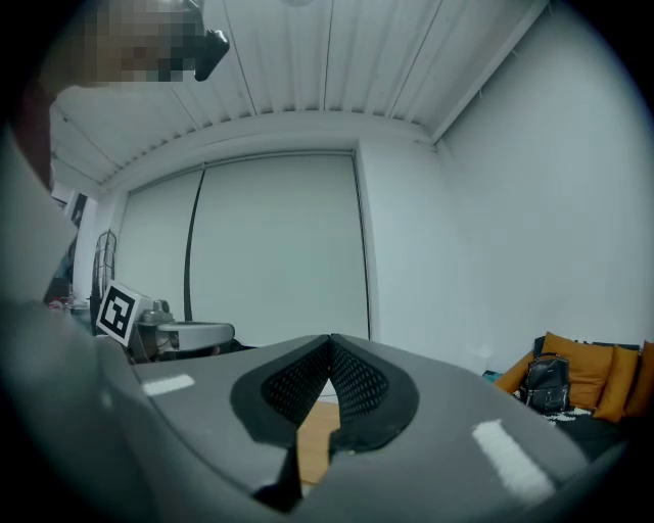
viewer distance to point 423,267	45.7 inches
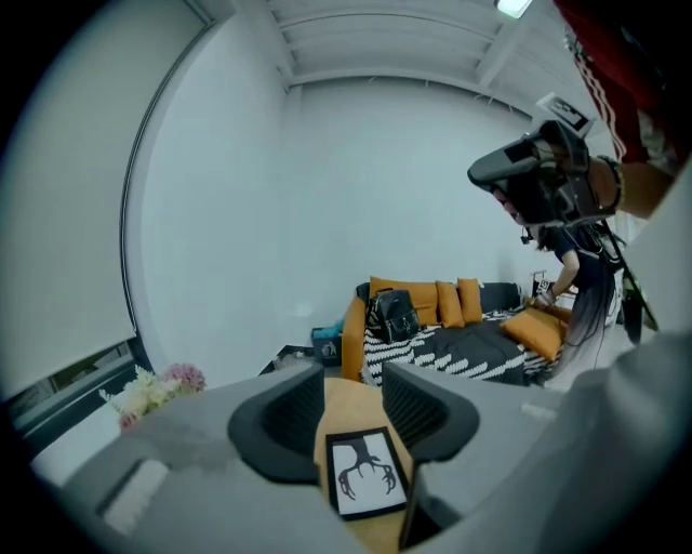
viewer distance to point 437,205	47.2 inches
